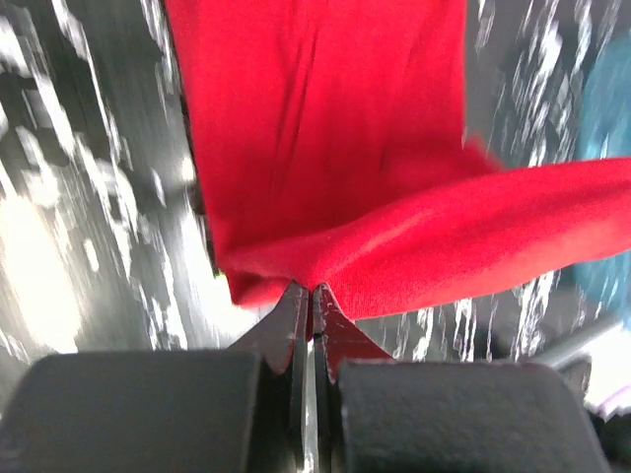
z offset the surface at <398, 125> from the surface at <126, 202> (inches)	2.8
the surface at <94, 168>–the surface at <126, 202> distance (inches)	1.0
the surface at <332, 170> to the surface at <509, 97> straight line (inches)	8.1
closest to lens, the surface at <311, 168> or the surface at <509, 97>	surface at <311, 168>
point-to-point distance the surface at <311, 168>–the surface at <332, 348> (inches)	8.8
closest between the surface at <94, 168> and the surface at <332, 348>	surface at <332, 348>
